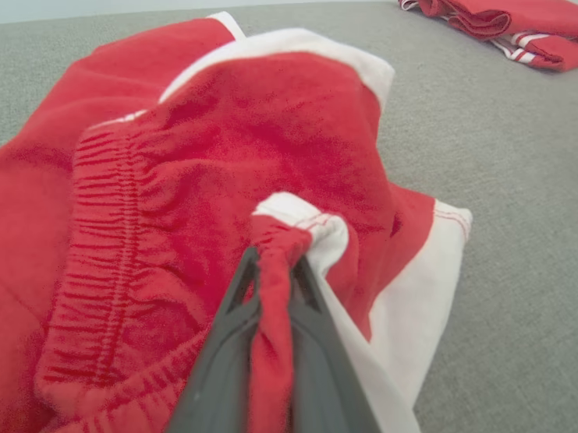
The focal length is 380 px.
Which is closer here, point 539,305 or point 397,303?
point 397,303

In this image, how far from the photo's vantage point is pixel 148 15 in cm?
32.5

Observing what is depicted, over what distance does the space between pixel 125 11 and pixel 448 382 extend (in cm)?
55.0

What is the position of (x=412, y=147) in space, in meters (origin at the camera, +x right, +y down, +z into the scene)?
(0.070, -0.039, 0.220)

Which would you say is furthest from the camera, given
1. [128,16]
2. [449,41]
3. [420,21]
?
[420,21]

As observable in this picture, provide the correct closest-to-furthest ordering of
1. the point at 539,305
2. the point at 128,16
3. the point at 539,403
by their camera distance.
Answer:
the point at 539,403 < the point at 539,305 < the point at 128,16

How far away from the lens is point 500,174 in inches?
8.63

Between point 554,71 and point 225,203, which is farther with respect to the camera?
point 554,71

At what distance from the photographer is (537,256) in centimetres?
18.3

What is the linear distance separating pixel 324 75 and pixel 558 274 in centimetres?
14.6

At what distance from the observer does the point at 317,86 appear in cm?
12.6

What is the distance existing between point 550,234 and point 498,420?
107 millimetres

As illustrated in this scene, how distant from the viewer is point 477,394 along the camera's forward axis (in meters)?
0.14

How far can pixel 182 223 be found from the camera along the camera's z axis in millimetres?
116

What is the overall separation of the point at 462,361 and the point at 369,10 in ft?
1.24

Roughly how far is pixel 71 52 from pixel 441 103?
24.8 centimetres

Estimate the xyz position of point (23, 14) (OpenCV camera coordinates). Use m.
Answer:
(-0.313, -0.241, 0.431)

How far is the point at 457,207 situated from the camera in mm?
193

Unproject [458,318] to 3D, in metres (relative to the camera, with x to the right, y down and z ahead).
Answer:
(0.069, 0.041, 0.153)

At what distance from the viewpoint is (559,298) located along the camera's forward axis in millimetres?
170

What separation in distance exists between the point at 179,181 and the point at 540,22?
0.38 meters

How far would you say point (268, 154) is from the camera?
0.412ft
